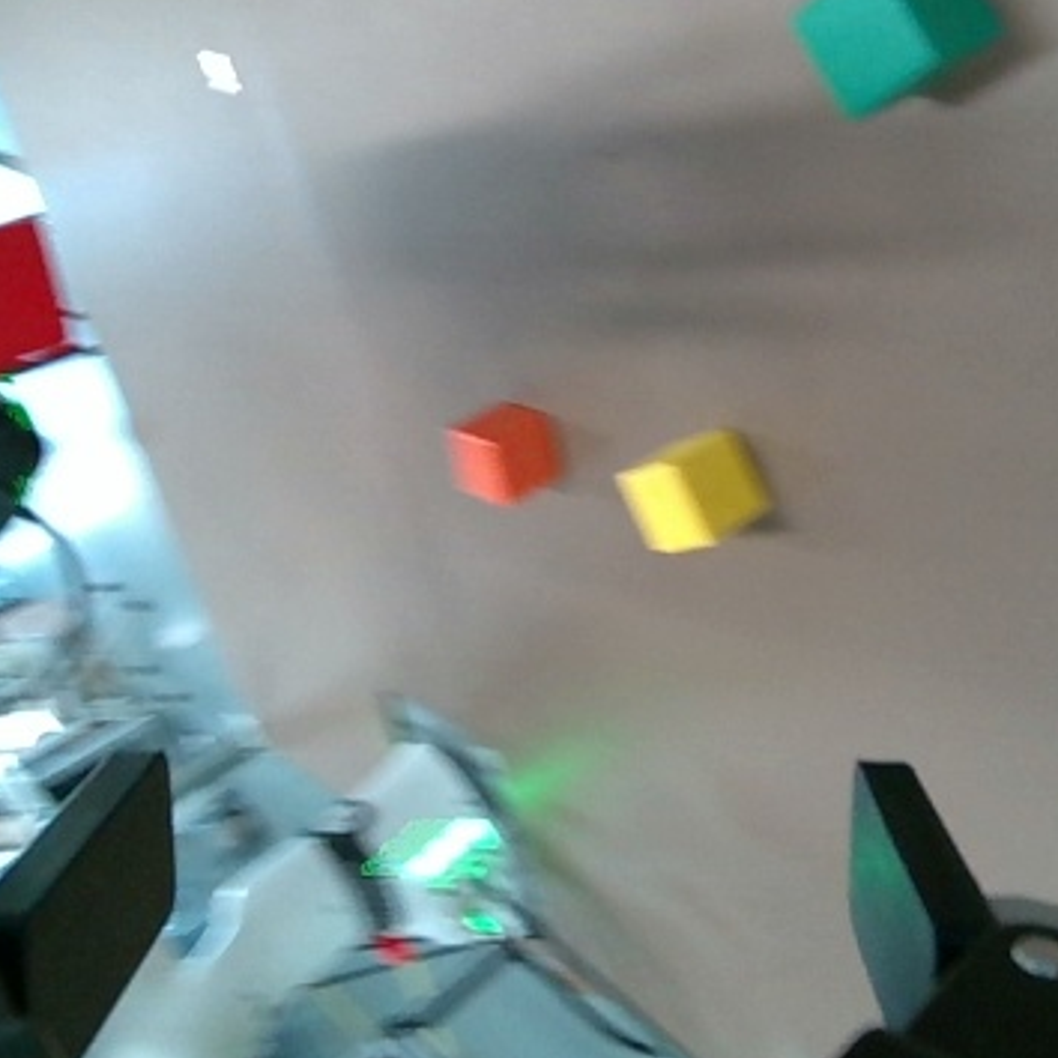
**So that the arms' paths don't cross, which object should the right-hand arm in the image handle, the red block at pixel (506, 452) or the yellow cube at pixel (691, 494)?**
the yellow cube

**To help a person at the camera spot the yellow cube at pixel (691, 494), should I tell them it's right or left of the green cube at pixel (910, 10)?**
left

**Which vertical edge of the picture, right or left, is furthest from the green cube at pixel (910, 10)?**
left

